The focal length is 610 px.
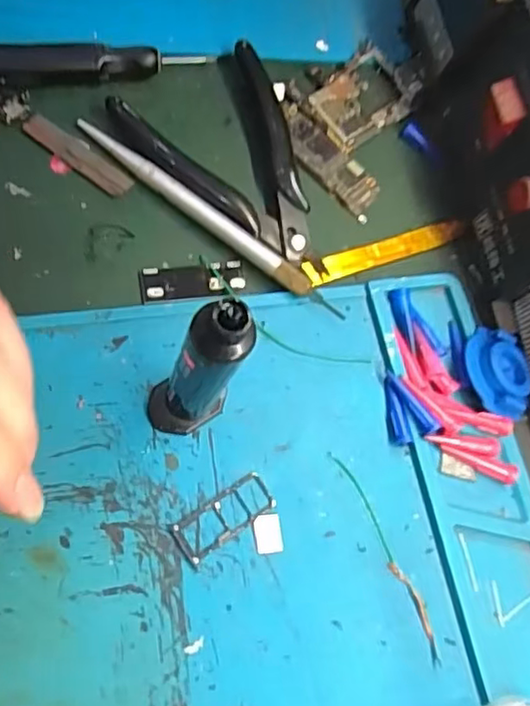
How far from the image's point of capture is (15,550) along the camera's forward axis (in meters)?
0.204

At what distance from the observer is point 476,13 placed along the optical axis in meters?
0.257

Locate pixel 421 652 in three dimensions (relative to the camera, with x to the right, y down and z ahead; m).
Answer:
(0.049, 0.102, 0.230)

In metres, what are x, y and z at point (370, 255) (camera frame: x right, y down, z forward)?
(0.042, -0.044, 0.280)

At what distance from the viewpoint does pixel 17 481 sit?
0.539ft

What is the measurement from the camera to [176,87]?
0.283 m

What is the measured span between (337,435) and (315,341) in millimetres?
39

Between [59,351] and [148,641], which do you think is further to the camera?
[59,351]

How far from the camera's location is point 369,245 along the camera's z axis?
0.281 meters

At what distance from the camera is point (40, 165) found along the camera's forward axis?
0.254 meters

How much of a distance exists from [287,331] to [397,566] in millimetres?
95

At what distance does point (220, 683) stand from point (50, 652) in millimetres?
58

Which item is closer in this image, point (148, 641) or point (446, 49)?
point (148, 641)

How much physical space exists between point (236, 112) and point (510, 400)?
172mm

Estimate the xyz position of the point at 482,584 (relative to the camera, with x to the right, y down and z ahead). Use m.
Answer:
(0.074, 0.083, 0.246)

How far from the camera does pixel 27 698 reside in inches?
7.57

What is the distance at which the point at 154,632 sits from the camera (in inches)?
8.23

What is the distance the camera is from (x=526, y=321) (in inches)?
10.68

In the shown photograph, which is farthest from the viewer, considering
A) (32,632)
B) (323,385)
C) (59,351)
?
(323,385)

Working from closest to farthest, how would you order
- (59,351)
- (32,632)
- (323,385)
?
(32,632) → (59,351) → (323,385)

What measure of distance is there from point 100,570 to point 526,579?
0.154 metres

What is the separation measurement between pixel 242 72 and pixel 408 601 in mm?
240

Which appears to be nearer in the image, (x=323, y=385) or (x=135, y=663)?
(x=135, y=663)
